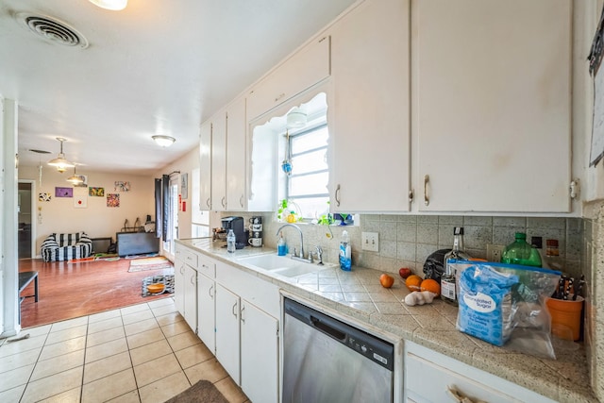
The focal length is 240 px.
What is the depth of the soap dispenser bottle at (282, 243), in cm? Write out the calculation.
Edge pixels: (281, 233), (281, 256)
Real span ~ 19.7 cm
Span in pixels = 256 - 233 = 23 px
Distance = focal length * real span / span in pixels = 240 * 19.7 / 23 = 205.6 cm
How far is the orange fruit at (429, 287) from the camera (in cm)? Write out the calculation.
Edge pixels: (420, 284), (440, 290)
Real span ~ 9.2 cm
Span in pixels = sqrt((440 - 420)**2 + (290 - 284)**2) = 21 px
Distance = focal length * real span / span in pixels = 240 * 9.2 / 21 = 105.1 cm
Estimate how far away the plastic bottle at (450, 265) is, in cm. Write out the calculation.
Edge pixels: (463, 228), (442, 298)
Real span ~ 30.8 cm
Span in pixels = sqrt((463 - 442)**2 + (298 - 228)**2) = 73 px
Distance = focal length * real span / span in pixels = 240 * 30.8 / 73 = 101.3 cm
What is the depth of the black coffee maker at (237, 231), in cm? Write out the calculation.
Edge pixels: (230, 216), (241, 248)
Real span ~ 35.8 cm
Span in pixels = sqrt((241 - 230)**2 + (248 - 216)**2) = 34 px
Distance = focal length * real span / span in pixels = 240 * 35.8 / 34 = 252.7 cm
